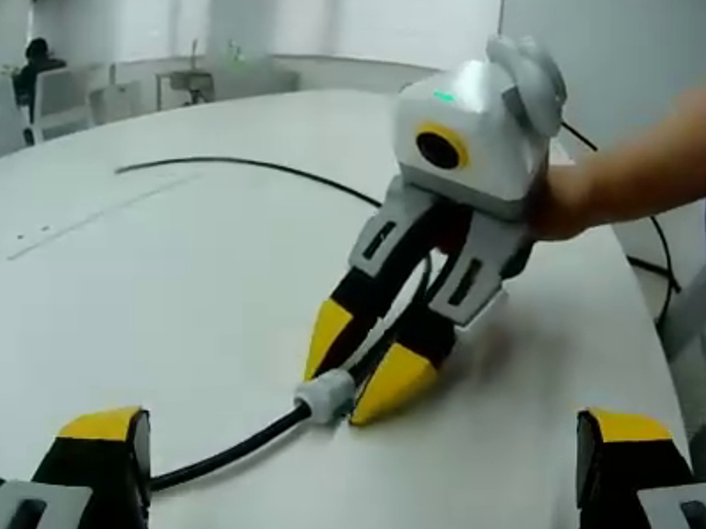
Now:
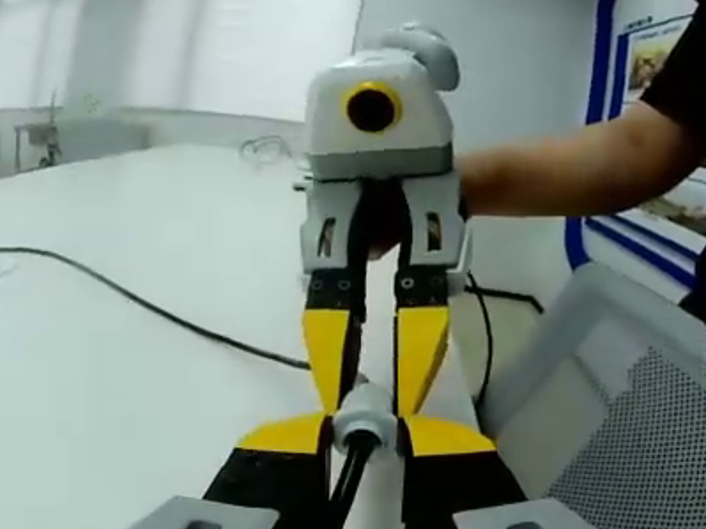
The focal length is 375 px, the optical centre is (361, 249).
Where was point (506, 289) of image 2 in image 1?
[649, 260]
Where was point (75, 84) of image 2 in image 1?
[215, 34]
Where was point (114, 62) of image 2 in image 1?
[254, 14]
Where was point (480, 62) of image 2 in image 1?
[620, 27]
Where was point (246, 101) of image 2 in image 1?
[396, 50]
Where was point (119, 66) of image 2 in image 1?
[260, 17]
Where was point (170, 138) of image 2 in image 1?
[320, 83]
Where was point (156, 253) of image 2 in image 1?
[342, 173]
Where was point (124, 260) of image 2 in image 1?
[310, 177]
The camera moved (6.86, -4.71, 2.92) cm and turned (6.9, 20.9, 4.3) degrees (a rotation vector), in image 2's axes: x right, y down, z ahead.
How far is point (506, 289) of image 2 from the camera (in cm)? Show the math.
In image 1: (649, 260)
Lens distortion: too large to triangulate
Estimated depth ~ 251.4 cm
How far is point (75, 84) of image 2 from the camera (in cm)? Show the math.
In image 1: (215, 34)
Lens distortion: too large to triangulate
Estimated depth ~ 223.0 cm
